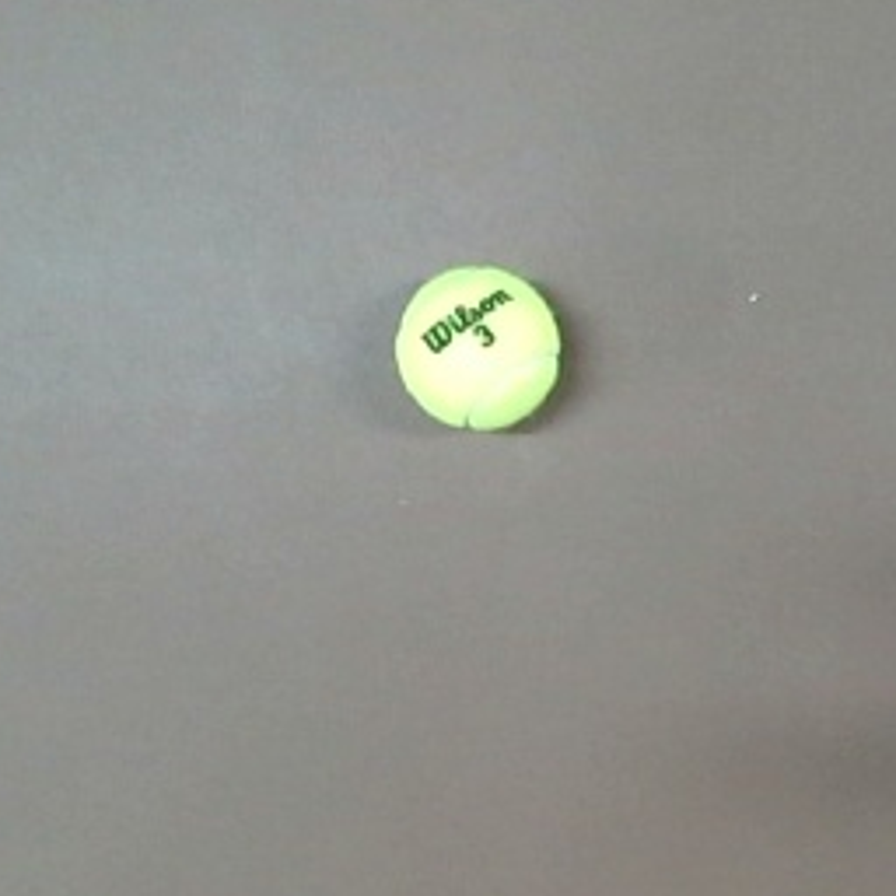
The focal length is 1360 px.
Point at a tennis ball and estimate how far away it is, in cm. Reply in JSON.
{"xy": [481, 337], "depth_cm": 54.9}
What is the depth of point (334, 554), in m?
0.624
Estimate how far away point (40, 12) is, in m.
0.588
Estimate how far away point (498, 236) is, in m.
0.601
